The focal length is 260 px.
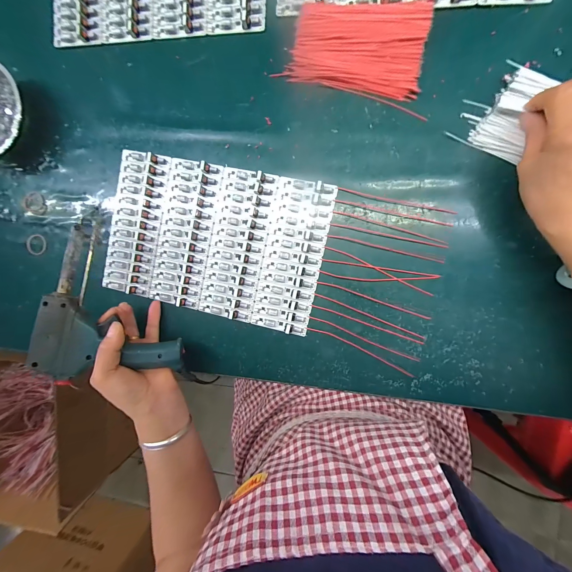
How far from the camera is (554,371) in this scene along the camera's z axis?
0.29 metres

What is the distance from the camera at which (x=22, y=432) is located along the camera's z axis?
2.768 feet

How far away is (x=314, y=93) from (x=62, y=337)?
16.02 inches

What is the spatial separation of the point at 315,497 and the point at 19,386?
105.5 centimetres

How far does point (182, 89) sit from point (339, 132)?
21.2 centimetres

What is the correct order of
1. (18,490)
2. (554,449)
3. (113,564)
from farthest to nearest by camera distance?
(113,564)
(18,490)
(554,449)

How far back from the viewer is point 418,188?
307mm

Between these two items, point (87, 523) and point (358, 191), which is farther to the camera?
point (87, 523)

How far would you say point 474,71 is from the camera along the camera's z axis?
29.0 centimetres

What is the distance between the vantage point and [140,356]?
1.001 ft

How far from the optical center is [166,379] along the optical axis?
1.025 ft

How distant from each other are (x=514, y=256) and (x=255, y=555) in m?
0.38

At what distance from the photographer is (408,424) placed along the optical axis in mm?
258

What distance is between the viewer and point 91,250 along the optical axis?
0.31m

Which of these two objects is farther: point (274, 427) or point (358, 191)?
point (274, 427)

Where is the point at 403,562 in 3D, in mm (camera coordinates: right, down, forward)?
(77, 182, 170)

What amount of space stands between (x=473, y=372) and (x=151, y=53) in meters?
0.57

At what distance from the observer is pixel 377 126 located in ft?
1.01

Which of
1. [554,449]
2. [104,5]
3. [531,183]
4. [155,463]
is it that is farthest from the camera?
[554,449]

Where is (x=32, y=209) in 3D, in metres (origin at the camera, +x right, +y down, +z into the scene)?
(-0.371, -0.112, 0.377)

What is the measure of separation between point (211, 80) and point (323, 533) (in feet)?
1.60

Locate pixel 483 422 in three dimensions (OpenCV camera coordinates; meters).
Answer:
(0.534, 0.369, 0.695)

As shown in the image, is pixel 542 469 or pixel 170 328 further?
pixel 542 469
